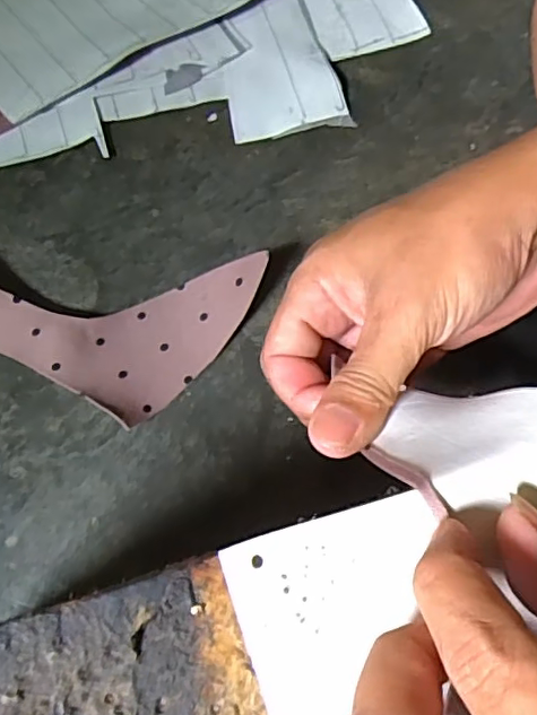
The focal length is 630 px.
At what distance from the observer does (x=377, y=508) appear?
188 millimetres

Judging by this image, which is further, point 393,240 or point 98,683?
point 393,240

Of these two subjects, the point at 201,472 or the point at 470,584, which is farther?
the point at 201,472

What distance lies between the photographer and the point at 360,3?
473 millimetres

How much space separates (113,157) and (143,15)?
0.112m

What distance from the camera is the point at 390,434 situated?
0.236 m

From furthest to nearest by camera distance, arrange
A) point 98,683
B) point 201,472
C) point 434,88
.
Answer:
point 434,88, point 201,472, point 98,683

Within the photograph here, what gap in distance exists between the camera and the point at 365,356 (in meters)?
0.241

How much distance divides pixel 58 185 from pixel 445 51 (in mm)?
286

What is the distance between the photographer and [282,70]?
1.456 ft

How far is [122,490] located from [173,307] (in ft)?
0.383

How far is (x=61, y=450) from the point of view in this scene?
36.3 centimetres

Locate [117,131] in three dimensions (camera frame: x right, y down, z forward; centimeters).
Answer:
(-10.5, -15.6, 43.7)

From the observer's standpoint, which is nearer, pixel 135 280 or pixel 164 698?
pixel 164 698

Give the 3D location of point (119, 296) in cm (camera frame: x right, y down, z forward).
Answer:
(-9.5, -3.9, 39.7)

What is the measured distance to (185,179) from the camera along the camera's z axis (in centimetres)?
42.7

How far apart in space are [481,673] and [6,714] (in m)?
0.126

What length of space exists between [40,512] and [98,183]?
0.218 metres

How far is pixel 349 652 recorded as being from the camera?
6.86 inches

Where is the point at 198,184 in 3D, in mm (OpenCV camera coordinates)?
(-47, -115, 425)

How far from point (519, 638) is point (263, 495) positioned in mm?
229

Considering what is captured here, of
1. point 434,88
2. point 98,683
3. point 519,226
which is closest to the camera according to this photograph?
point 98,683

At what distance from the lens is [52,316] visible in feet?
1.237
